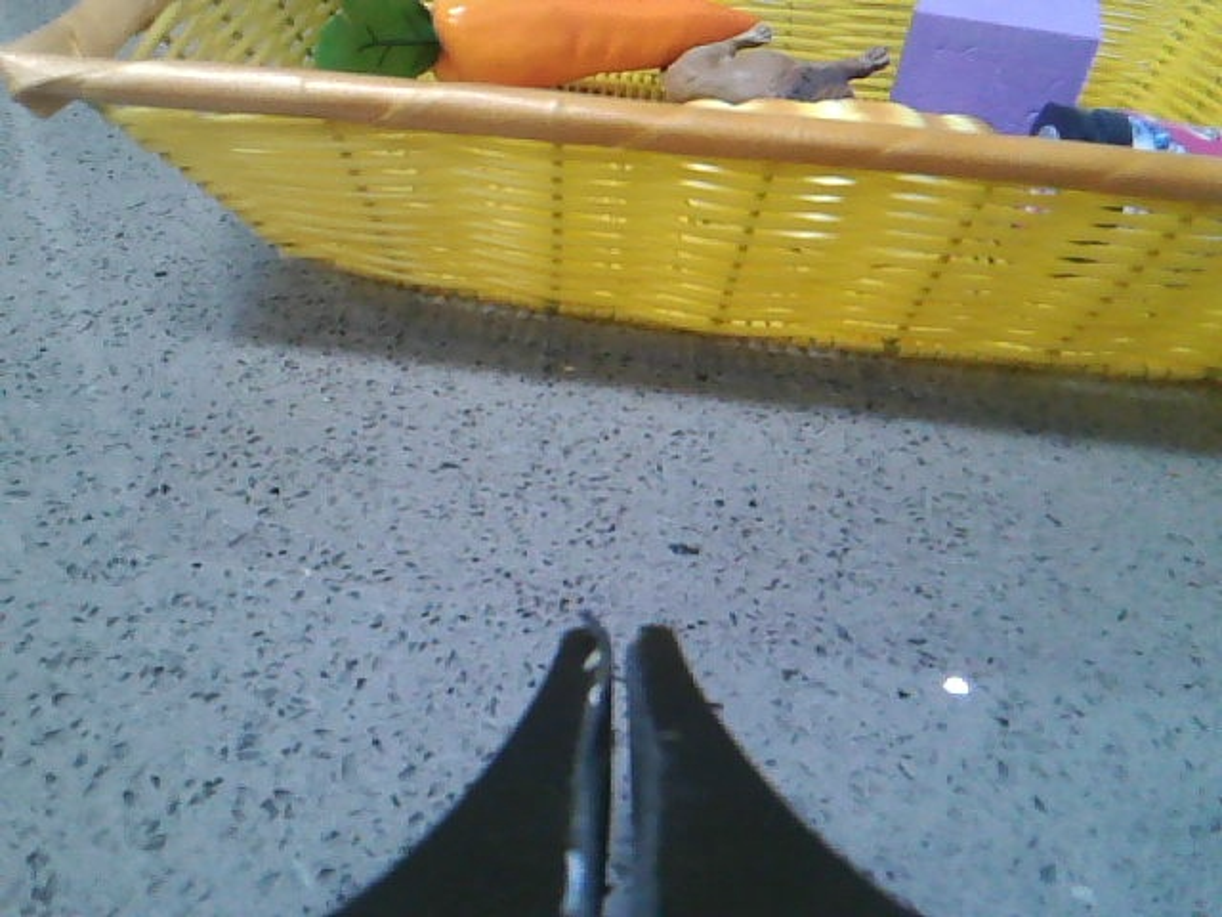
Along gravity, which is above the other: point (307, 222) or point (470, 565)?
Point (307, 222)
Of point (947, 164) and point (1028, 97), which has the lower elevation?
Point (1028, 97)
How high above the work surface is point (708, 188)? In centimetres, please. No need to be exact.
6cm
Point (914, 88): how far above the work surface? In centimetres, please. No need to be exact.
4cm
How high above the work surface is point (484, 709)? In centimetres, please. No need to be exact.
0cm
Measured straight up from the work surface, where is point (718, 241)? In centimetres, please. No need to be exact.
4cm
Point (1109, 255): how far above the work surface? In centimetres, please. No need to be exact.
6cm
